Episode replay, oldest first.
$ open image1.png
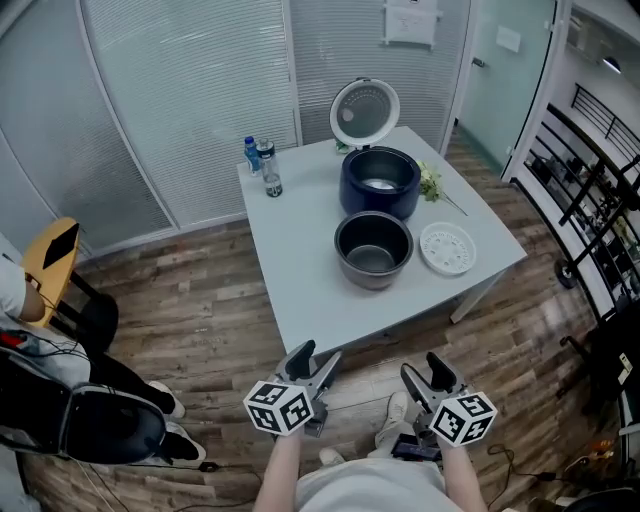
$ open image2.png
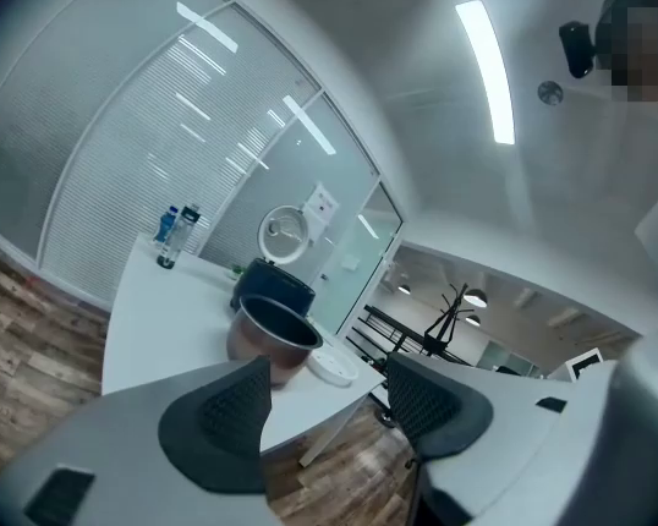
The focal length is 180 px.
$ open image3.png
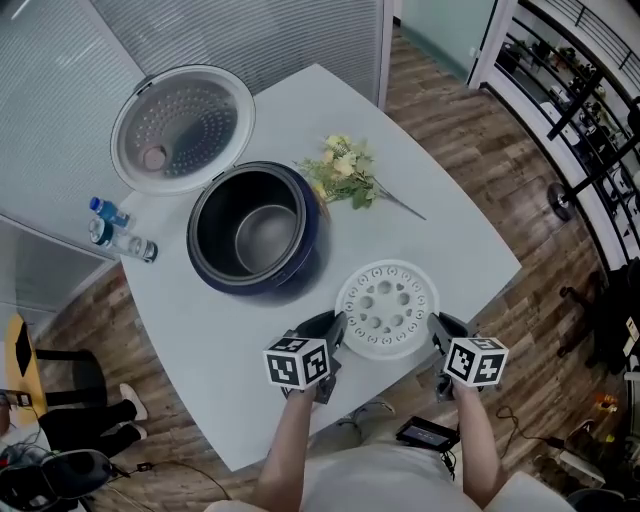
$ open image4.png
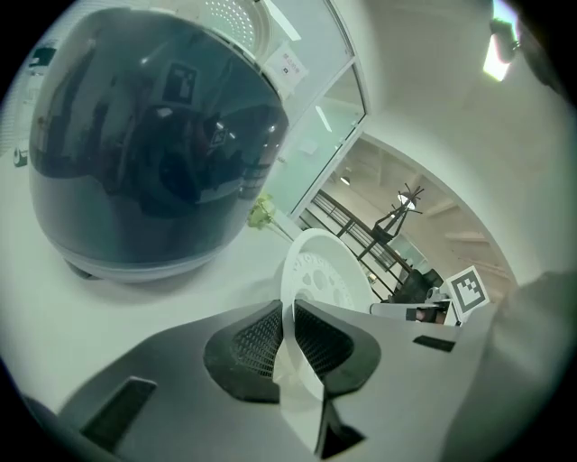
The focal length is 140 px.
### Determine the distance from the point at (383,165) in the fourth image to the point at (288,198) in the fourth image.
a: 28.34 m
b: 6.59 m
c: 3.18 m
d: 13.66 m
c

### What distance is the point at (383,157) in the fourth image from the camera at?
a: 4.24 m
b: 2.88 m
b

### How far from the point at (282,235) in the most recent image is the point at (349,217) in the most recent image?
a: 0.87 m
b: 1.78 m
b

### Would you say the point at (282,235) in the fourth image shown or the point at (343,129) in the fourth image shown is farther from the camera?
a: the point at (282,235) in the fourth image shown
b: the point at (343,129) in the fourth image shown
b

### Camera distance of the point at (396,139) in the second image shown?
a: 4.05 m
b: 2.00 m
b

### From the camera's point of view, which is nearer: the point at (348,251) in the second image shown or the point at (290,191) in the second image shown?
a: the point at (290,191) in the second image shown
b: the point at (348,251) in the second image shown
a

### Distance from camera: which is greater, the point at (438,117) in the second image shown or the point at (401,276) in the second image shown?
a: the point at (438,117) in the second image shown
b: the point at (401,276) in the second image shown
b

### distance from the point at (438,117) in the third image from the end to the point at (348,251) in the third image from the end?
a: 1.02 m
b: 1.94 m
b

